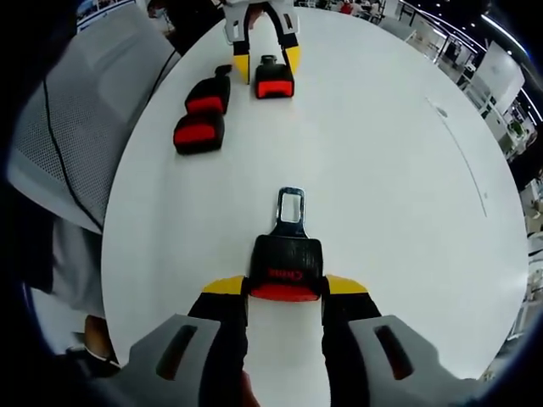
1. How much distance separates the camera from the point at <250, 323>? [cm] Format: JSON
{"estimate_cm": 12.2}
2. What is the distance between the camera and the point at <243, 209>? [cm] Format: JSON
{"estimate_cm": 15.8}
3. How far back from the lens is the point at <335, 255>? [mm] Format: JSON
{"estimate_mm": 145}
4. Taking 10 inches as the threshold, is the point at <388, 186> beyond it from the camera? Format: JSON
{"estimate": false}
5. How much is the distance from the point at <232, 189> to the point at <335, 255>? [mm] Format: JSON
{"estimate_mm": 111}
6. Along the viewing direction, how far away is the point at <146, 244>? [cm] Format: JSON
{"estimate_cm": 14.1}
